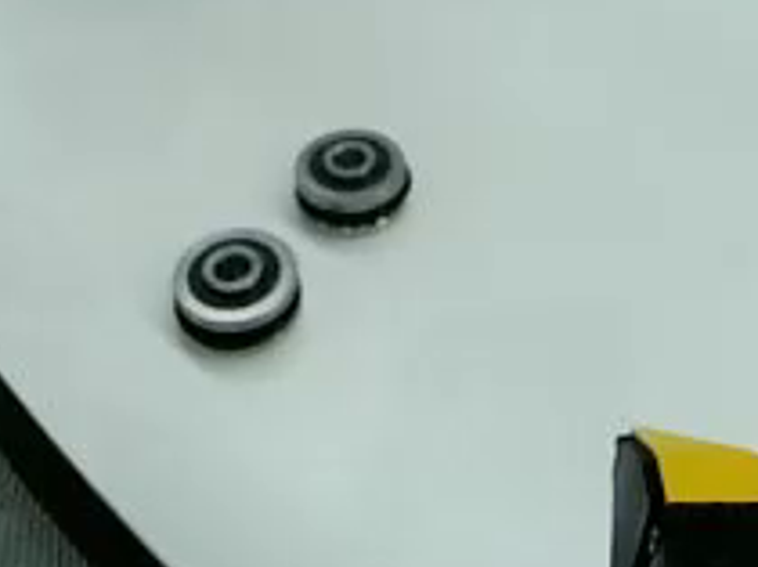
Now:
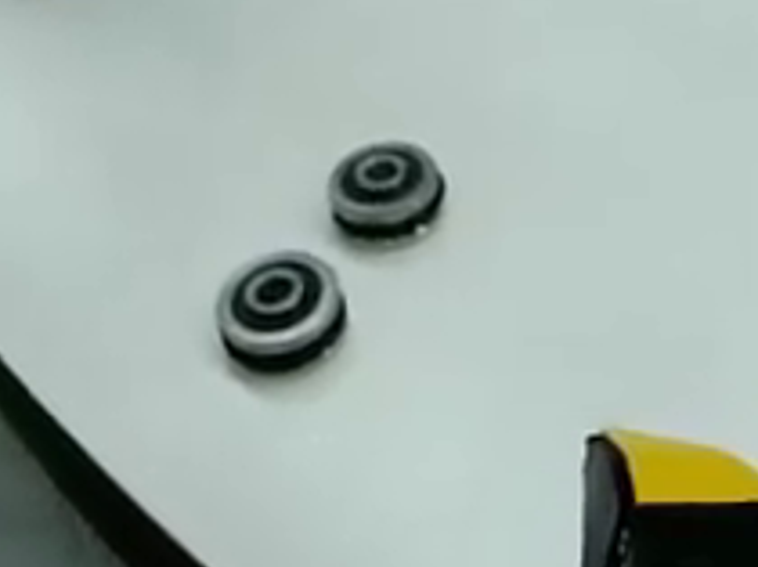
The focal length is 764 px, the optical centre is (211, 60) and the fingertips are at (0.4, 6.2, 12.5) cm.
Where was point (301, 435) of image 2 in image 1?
[249, 416]
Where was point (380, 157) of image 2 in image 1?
[350, 144]
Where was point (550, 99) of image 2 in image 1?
[522, 97]
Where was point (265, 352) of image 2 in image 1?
[218, 329]
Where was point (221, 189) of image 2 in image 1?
[179, 158]
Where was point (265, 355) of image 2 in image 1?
[217, 332]
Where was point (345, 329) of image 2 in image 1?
[300, 313]
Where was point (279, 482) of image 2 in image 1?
[225, 462]
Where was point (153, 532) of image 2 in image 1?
[88, 496]
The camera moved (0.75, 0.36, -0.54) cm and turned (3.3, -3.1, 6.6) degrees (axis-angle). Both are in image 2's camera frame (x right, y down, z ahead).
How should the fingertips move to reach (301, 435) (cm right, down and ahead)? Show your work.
Match in image 1: (249, 416)
Lens distortion: too large to triangulate
Depth by eye: about 21.1 cm
Right of the camera: about 2.7 cm
Down from the camera: about 11.4 cm
Offset = (right, down, depth) - fingertips = (2.7, 11.4, 21.1) - (0.4, 6.2, 12.5) = (2.3, 5.2, 8.6) cm
Between the fingers? no
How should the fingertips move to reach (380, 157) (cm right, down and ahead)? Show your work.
Match in image 1: (350, 144)
Lens distortion: too large to triangulate
Depth by eye: about 28.1 cm
Right of the camera: about 6.4 cm
Down from the camera: about 3.6 cm
Offset = (right, down, depth) - fingertips = (6.4, 3.6, 28.1) - (0.4, 6.2, 12.5) = (6.0, -2.6, 15.6) cm
Between the fingers? no
